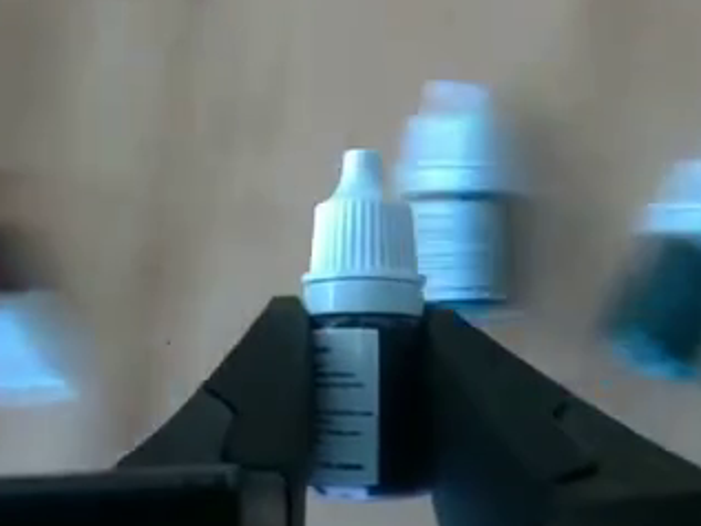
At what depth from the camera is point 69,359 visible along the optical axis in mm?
173

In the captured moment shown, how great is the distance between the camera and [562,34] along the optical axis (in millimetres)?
157

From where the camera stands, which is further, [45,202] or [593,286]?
[45,202]

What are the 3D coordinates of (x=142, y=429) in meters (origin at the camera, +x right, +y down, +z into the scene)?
(-0.048, 0.038, 0.166)

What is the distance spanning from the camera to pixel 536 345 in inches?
5.88

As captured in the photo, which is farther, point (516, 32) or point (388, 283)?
point (516, 32)

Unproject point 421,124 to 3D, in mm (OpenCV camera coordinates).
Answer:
(14, -29, 148)

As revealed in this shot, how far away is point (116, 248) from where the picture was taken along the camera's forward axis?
174 millimetres

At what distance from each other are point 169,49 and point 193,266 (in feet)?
0.19

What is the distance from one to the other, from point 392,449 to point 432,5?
0.370ft

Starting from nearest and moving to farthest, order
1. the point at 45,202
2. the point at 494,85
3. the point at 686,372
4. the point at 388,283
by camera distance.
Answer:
1. the point at 388,283
2. the point at 686,372
3. the point at 494,85
4. the point at 45,202

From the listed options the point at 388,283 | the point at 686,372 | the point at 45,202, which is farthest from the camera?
the point at 45,202

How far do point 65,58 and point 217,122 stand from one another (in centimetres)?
5.0

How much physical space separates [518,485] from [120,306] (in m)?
0.13

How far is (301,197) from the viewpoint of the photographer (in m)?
0.17

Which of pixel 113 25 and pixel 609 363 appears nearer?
pixel 609 363

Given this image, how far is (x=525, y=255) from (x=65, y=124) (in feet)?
0.40

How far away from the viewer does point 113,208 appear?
17.6 cm

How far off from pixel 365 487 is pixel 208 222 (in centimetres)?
9.6

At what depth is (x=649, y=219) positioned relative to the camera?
14.8 cm

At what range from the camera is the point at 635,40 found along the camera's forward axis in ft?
0.50

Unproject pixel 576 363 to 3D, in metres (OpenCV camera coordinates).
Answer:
(0.045, 0.020, 0.147)

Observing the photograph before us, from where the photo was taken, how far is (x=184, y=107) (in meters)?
0.18
